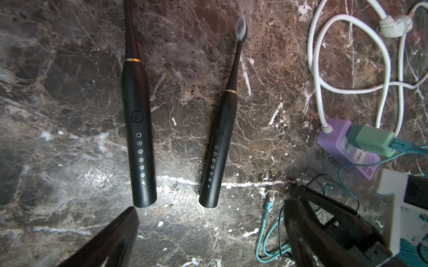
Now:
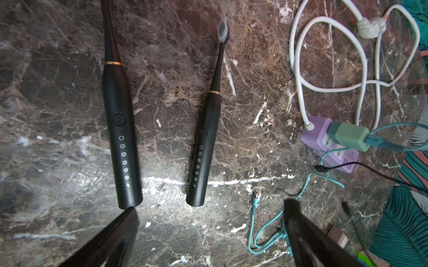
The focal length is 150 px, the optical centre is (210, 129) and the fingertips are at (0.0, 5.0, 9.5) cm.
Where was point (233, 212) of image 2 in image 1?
[246, 215]
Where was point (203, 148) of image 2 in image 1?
[218, 148]
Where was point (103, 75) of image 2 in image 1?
[123, 72]
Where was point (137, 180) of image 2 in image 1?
[153, 178]
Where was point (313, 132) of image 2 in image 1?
[331, 135]
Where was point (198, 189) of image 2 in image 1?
[212, 190]
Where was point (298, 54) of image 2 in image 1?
[317, 53]
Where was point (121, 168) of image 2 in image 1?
[137, 165]
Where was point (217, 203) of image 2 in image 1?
[230, 205]
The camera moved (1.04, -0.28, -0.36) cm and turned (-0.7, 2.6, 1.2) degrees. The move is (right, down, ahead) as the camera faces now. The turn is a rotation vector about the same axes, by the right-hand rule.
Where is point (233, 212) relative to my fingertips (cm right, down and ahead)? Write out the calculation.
In image 1: (246, 215)
Lens distortion: small
With the camera's turn undone = (246, 215) rotated by (0.7, -2.6, -1.2) degrees = (240, 211)
Shift in x = 240 − 233 = 7 px, too small to triangulate
Estimated depth ≈ 24.6 cm
Right of the camera ≈ 3.9 cm
Down from the camera ≈ 12.7 cm
From the fingertips = (right, down, depth) − fingertips = (3.9, 12.7, 24.6) − (0.0, 5.0, 9.5) = (3.9, 7.7, 15.1) cm
Would closing now pinch that exact spot? no
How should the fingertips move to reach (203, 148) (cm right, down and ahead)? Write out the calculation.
In image 1: (218, 148)
Lens distortion: small
With the camera's turn undone = (218, 148) rotated by (0.7, -2.6, -1.2) degrees = (212, 146)
Shift in x = 212 − 203 = 9 px, too small to triangulate
Estimated depth ≈ 18.1 cm
Right of the camera ≈ -0.9 cm
Down from the camera ≈ 2.1 cm
From the fingertips = (right, down, depth) − fingertips = (-0.9, 2.1, 18.1) − (0.0, 5.0, 9.5) = (-0.9, -2.9, 8.6) cm
Would closing now pinch that exact spot? no
